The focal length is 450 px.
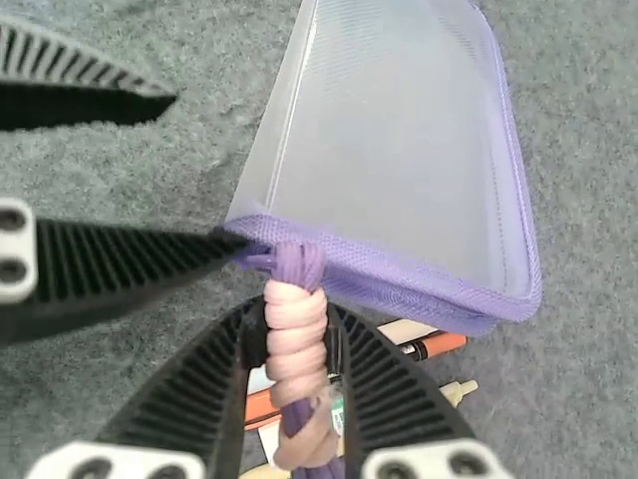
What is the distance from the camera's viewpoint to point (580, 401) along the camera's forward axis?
0.27 m

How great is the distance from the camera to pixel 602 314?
0.28 meters

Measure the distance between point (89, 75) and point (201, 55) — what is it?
0.460ft

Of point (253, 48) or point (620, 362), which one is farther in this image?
point (620, 362)

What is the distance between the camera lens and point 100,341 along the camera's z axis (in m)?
0.21

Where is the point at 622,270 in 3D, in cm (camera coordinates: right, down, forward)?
(18.9, 2.0, 29.2)

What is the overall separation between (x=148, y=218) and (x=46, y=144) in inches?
2.32

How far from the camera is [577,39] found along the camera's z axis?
1.009 feet

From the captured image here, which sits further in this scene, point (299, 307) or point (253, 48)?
point (253, 48)

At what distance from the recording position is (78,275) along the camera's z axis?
98mm

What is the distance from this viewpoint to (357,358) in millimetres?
102

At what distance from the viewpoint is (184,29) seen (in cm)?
24.2

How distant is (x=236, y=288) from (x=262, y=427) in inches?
2.69

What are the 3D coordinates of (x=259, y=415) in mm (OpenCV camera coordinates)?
(-34, 84, 217)

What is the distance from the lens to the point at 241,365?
103 millimetres

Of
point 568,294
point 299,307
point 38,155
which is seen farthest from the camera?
point 568,294

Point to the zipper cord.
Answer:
[296,299]

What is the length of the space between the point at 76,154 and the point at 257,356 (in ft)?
0.55
